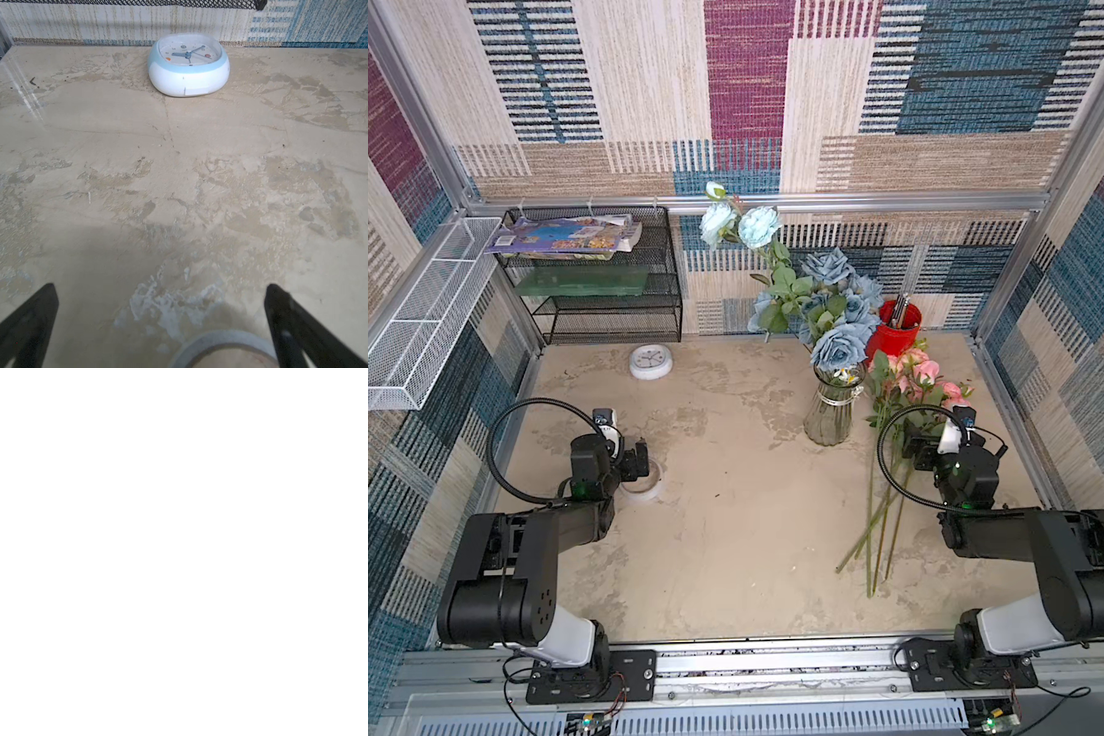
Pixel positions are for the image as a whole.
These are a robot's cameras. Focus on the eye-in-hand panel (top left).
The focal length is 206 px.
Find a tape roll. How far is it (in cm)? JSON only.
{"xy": [221, 344], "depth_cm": 12.0}
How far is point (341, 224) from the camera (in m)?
0.177
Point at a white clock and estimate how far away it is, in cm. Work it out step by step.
Location: (188, 68)
Edge pixels: (148, 68), (228, 61)
Size in the image = sqrt((228 - 148)**2 + (68 - 61)**2) = 80 px
Real size ~ 10.0 cm
Depth = focal length * real size / size in the image = 206 * 10.0 / 80 = 25.8 cm
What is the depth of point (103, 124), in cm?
24.3
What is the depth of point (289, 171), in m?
0.206
